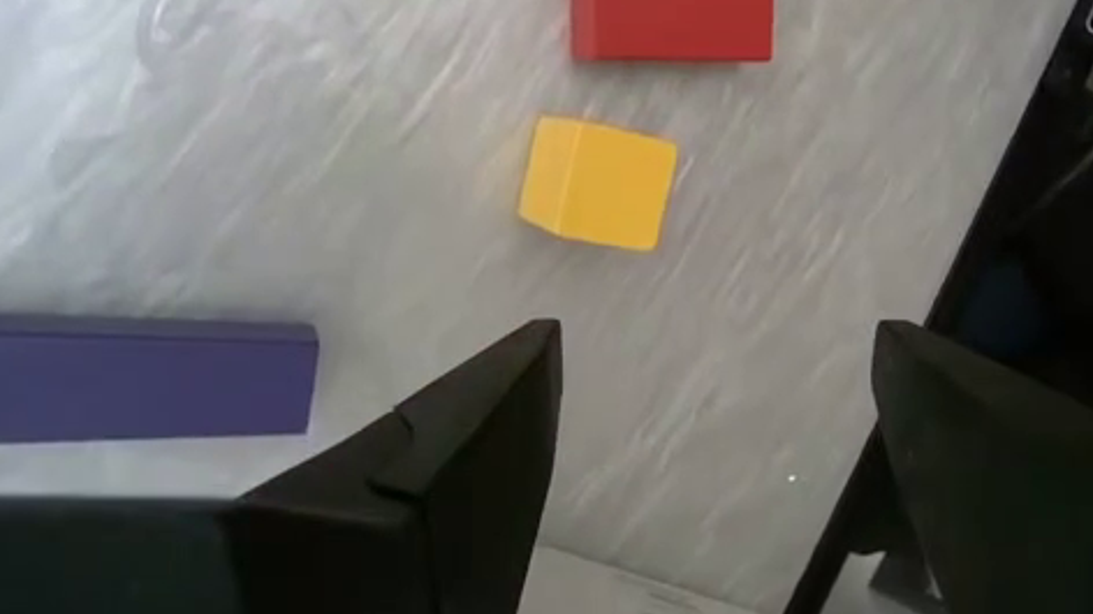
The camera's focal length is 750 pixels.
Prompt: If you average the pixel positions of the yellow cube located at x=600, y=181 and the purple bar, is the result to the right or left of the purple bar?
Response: right

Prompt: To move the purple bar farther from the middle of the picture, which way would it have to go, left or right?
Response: left

